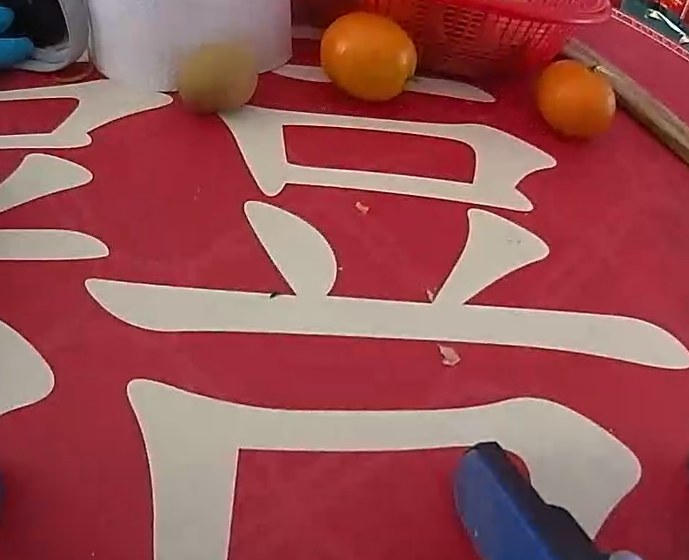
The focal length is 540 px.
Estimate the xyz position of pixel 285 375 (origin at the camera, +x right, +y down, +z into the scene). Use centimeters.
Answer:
(-1.4, 2.3, 13.1)

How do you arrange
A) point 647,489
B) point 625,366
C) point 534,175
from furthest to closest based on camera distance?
point 534,175 → point 625,366 → point 647,489

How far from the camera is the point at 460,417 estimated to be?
0.13m

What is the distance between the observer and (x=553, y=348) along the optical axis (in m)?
0.15

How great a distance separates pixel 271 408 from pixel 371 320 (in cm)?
3.7

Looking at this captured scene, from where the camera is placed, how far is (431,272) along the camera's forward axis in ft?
0.52

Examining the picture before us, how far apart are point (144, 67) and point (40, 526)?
0.543 feet

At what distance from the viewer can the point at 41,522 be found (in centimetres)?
9.7

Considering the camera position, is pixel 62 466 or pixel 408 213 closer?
pixel 62 466

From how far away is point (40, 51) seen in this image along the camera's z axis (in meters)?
0.20

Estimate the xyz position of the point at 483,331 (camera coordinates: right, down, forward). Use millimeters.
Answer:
(40, 14, 150)

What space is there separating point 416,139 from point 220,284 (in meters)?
0.10

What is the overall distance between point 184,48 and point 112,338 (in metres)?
0.12

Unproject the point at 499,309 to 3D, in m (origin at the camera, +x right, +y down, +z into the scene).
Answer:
(0.046, 0.009, 0.156)

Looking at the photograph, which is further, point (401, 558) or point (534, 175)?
point (534, 175)

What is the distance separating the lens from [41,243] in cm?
14.2

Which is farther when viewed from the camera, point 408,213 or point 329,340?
point 408,213

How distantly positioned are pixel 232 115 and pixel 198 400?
11.2cm

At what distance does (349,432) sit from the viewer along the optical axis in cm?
12.5

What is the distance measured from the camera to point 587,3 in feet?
0.75

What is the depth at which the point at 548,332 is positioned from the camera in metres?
0.15

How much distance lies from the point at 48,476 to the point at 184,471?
32mm

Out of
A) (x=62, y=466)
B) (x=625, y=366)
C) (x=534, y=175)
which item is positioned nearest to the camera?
(x=62, y=466)
